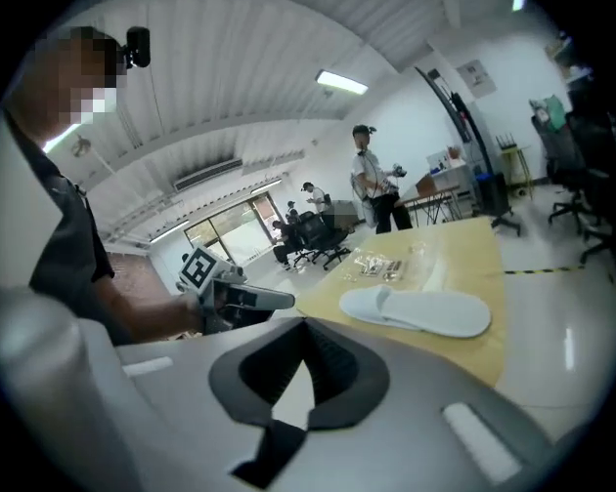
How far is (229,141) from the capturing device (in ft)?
7.320

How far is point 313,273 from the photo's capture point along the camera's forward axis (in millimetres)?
2789

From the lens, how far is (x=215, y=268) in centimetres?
20.3

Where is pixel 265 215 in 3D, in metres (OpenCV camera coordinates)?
(-1.450, -1.051, 4.866)

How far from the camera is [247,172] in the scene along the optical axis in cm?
357.6

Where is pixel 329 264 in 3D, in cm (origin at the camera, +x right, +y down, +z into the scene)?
(40.5, 35.0, 282.0)

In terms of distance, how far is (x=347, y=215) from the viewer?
4155 millimetres

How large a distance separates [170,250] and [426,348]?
18.647 feet

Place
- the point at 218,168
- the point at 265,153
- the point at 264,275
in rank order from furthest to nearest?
the point at 264,275
the point at 265,153
the point at 218,168

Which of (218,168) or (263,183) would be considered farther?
(263,183)

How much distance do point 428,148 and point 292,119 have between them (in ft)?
8.942

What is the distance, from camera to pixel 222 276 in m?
0.216

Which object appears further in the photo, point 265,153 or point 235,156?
point 265,153

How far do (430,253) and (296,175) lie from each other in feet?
18.629

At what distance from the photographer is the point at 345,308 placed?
1.305 feet

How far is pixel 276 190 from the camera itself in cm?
538.8

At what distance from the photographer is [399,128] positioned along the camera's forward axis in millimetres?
2300

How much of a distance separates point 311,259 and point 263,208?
2633 millimetres

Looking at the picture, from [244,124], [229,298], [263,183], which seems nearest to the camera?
[229,298]

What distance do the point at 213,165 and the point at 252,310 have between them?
358.0 centimetres

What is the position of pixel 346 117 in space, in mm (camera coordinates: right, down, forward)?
(981, -3239, 2956)

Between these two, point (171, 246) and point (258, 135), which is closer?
point (258, 135)

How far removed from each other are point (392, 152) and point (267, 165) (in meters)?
3.281
